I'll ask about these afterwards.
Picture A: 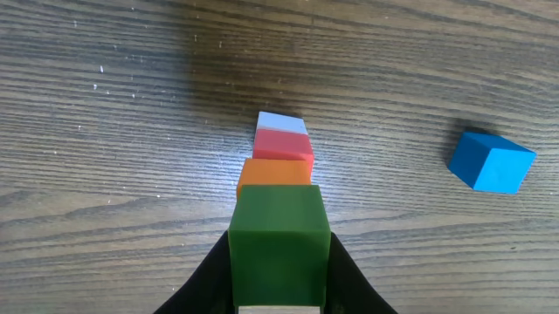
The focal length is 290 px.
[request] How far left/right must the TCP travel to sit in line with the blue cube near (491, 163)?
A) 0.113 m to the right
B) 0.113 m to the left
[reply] A
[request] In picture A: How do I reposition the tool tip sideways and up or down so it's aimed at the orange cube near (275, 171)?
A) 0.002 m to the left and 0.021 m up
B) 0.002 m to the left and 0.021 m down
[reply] A
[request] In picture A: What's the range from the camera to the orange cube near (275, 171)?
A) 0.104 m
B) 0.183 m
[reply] A
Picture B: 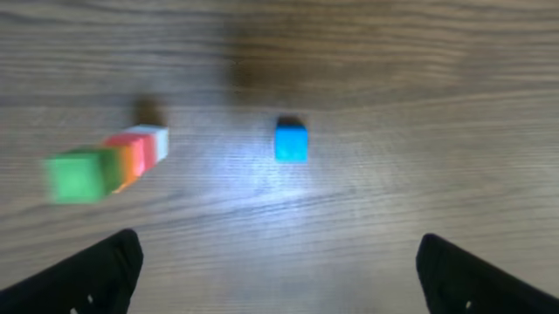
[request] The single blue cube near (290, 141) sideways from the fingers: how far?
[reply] 0.007 m to the right
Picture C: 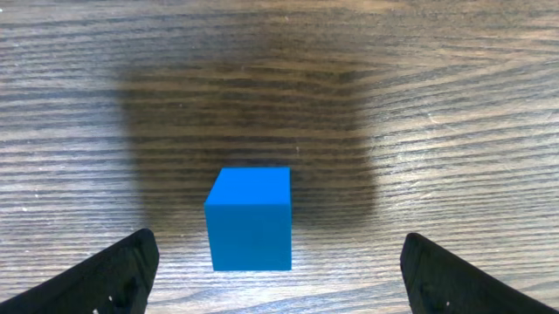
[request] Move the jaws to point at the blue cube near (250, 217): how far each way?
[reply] 0.008 m to the left and 0.019 m up
